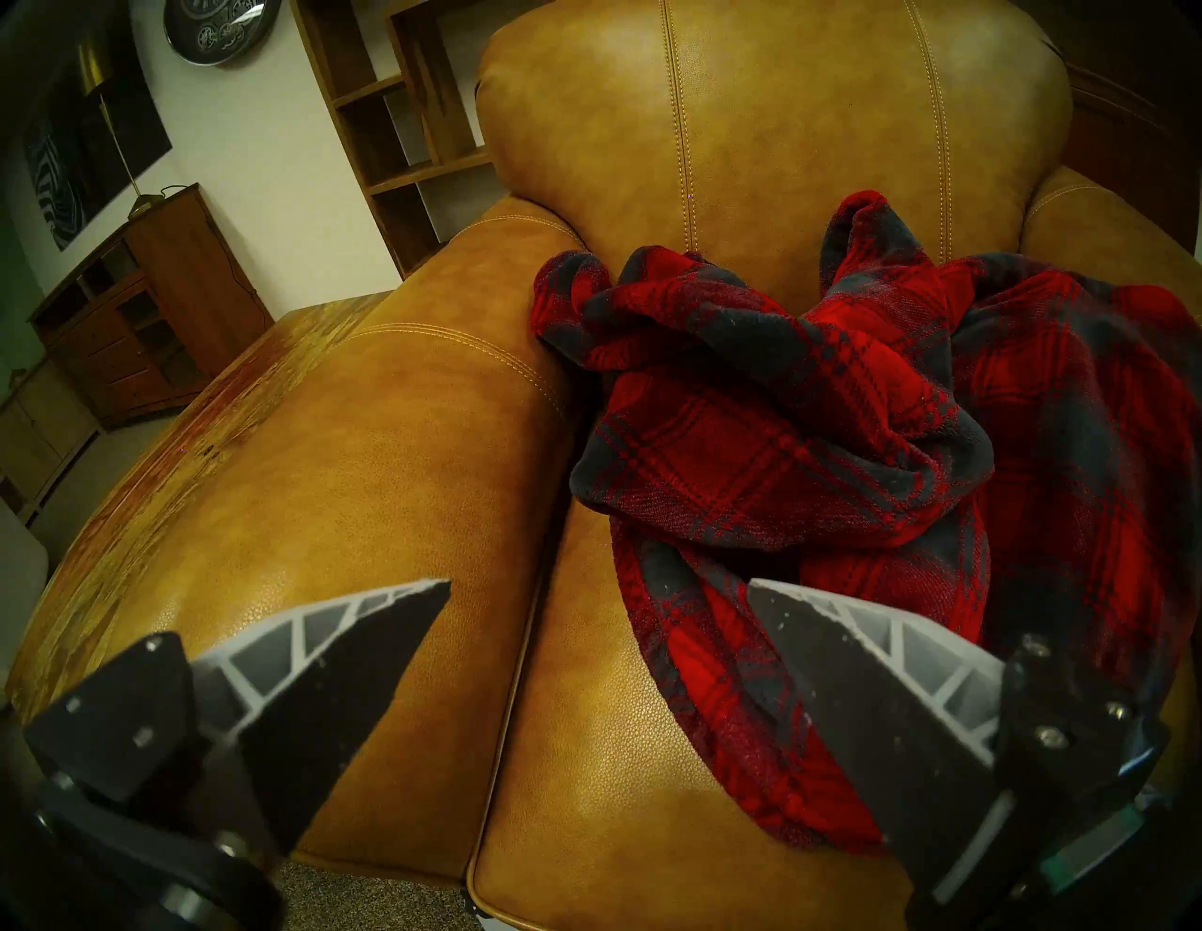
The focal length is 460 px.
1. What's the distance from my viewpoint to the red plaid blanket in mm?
256 mm.
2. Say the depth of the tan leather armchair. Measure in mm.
276 mm.
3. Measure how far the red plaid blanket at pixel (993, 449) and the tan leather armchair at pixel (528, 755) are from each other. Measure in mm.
354 mm.
